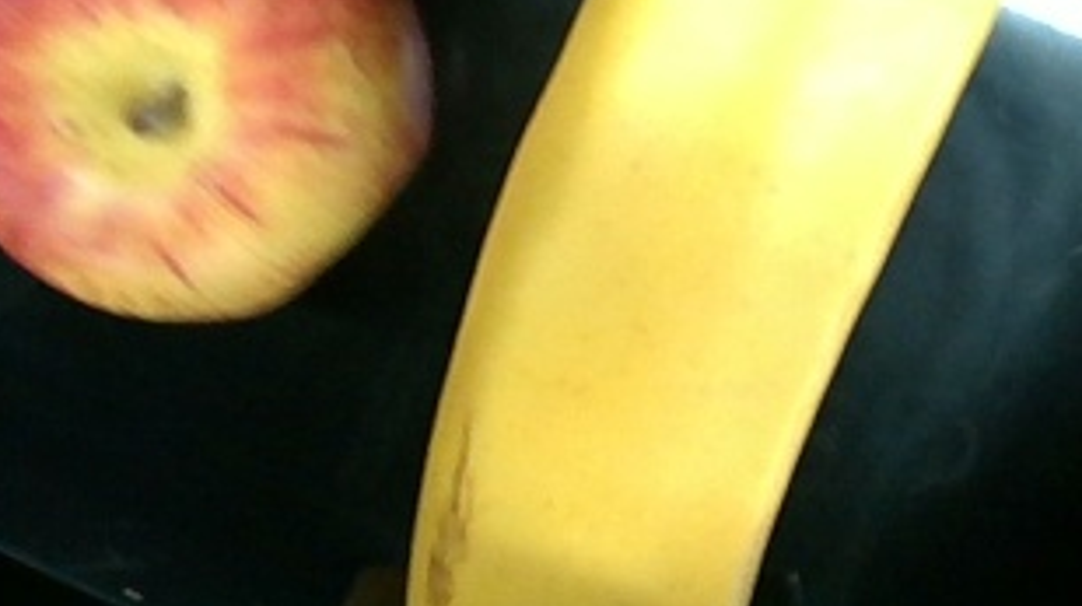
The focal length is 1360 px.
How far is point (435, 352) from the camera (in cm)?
26.5
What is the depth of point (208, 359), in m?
0.265
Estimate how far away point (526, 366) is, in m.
0.130
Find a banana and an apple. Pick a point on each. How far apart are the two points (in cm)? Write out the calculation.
Banana: at (793, 1), depth ≈ 12.0 cm
Apple: at (169, 54), depth ≈ 18.4 cm
Gap in the image plane ≈ 7.8 cm
Depth gap = 18.4 − 12.0 = 6.4 cm
Distance = √(gap in the image plane² + depth gap²) = √(7.8² + 6.4²) = 10.1 cm
